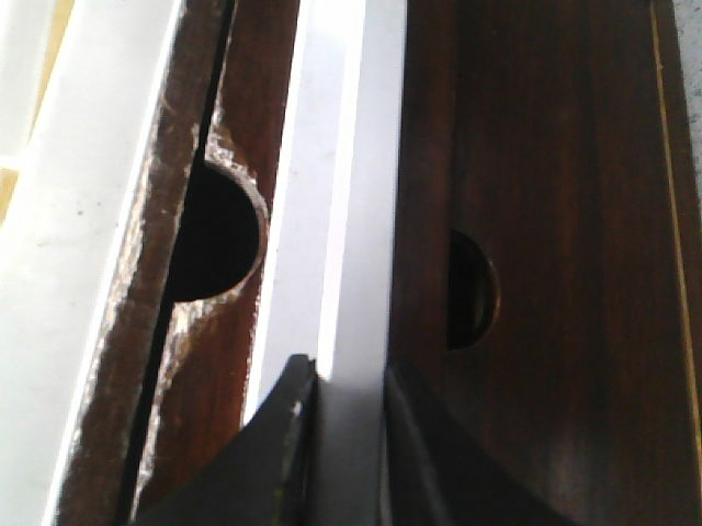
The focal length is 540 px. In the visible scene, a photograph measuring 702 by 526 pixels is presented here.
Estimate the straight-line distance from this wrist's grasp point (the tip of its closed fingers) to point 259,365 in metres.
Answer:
0.027

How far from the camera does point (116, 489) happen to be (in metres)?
0.128

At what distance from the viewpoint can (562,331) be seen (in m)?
0.187

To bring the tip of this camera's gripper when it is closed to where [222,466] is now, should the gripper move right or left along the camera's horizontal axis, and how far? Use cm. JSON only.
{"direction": "left", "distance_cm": 1.7}

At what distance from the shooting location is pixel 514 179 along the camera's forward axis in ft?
0.646

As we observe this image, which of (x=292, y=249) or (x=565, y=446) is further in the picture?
(x=565, y=446)

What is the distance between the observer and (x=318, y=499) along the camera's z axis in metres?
0.088

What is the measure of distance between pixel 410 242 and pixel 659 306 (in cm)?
10.8

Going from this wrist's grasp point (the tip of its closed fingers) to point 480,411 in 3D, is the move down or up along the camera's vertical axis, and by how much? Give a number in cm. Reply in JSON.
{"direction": "down", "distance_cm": 2.0}

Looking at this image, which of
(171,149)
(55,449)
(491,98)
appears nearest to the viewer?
(55,449)

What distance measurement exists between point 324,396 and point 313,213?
2.42 inches

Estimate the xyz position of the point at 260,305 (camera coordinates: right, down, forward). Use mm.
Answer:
(-24, 17, 144)

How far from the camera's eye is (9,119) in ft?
0.482

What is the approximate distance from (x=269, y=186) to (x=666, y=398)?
159mm

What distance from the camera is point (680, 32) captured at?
0.252 metres

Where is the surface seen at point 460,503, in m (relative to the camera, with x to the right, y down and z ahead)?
(0.013, 0.032, 0.065)

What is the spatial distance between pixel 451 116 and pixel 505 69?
43 mm

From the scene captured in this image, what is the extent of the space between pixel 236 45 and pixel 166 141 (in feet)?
0.126

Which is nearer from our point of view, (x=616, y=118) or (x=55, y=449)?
(x=55, y=449)

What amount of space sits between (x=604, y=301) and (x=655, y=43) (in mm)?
126

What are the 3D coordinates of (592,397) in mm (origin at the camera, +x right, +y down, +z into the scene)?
(82, 53, 185)

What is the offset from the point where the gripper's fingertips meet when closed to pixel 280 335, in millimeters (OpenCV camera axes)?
(-17, -9, 18)

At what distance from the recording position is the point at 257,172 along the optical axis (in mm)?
157

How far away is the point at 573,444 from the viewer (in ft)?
0.583

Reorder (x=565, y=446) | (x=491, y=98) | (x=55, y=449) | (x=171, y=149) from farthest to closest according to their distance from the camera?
(x=491, y=98), (x=565, y=446), (x=171, y=149), (x=55, y=449)

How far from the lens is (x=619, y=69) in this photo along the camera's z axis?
22.8 cm

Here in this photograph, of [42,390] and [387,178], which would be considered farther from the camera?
[42,390]
